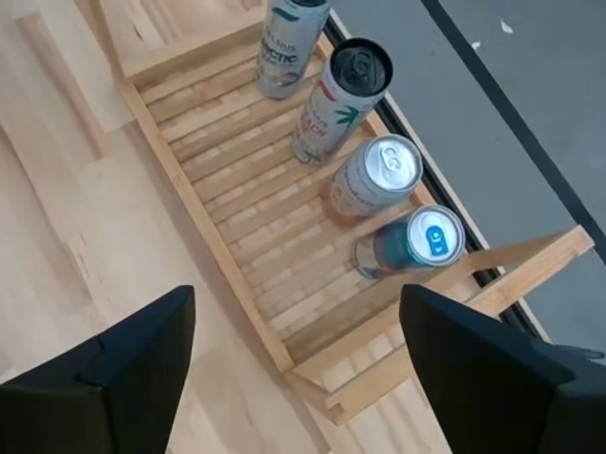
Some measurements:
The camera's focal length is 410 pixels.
### Which of the image's two halves, left or right, should you print if you want the blue-bodied can near <414, 245> in the print?
right

### With x increasing rightward, is the step dx from the image centre to the blue-bodied can near <414, 245> positive?
yes

